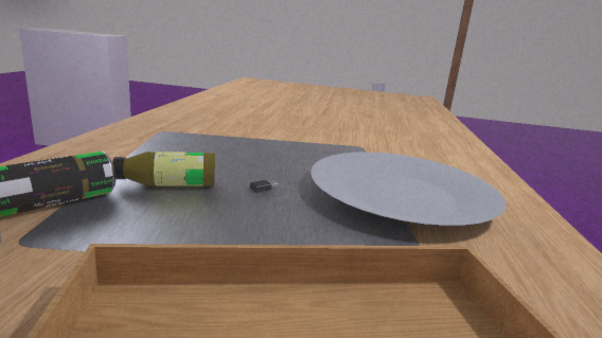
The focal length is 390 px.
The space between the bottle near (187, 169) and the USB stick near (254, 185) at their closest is 4.8 cm.
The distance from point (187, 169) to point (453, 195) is 37.5 cm.
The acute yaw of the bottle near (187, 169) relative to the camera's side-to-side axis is 12 deg.
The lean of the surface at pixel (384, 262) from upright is 0 deg.
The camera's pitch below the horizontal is 20 deg.
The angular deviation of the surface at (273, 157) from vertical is 90 deg.
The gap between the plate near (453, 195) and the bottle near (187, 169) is 13.1 cm.
